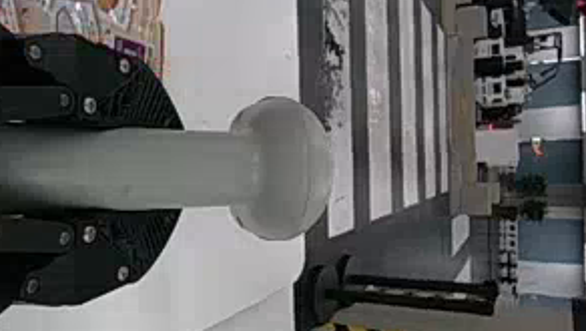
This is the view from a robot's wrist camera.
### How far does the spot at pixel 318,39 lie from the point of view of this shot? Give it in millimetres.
2457 mm

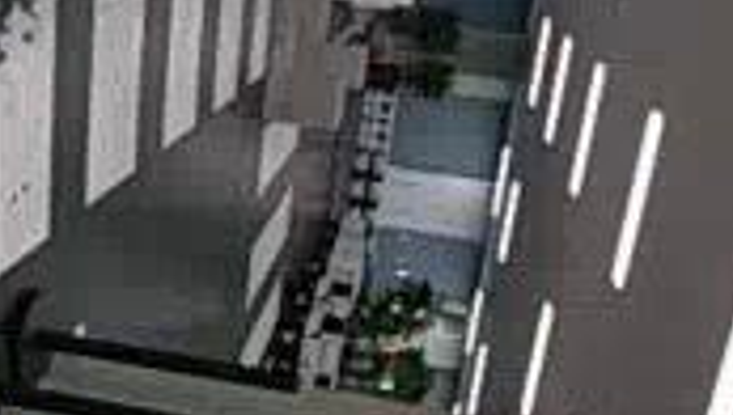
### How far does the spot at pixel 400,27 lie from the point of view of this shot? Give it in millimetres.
15126 mm

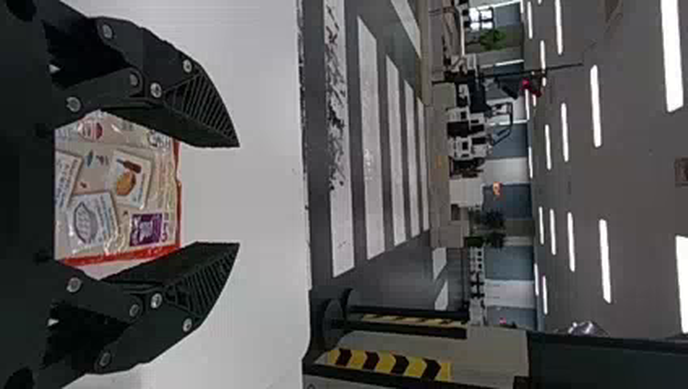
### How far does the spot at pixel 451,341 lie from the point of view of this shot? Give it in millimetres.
2412 mm

